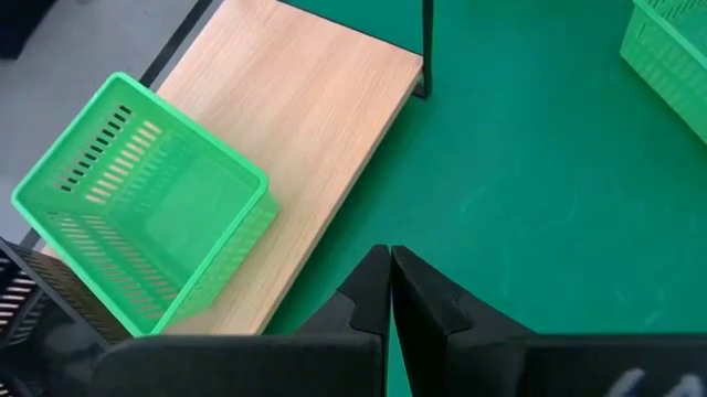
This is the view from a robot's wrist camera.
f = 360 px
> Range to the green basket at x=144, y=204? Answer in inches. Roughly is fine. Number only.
11
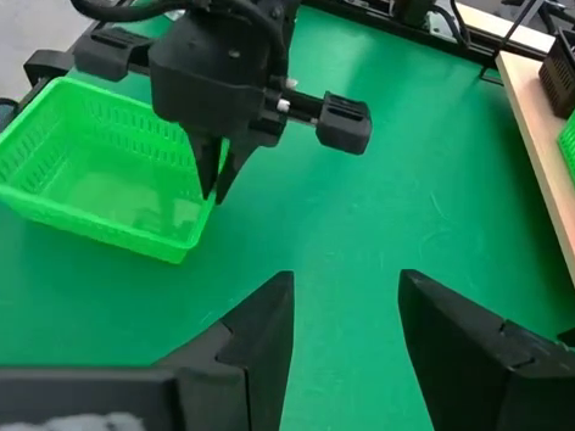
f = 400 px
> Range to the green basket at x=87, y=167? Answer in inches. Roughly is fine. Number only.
14
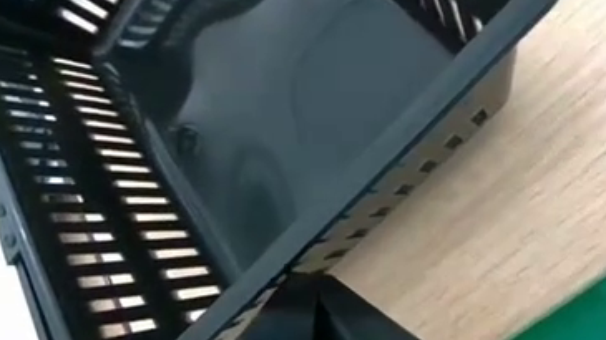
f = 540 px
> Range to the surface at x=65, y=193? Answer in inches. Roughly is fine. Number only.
6
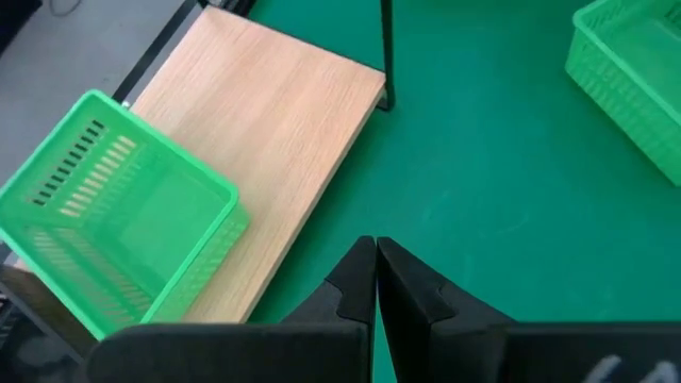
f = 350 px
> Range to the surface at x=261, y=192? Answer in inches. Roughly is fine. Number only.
10
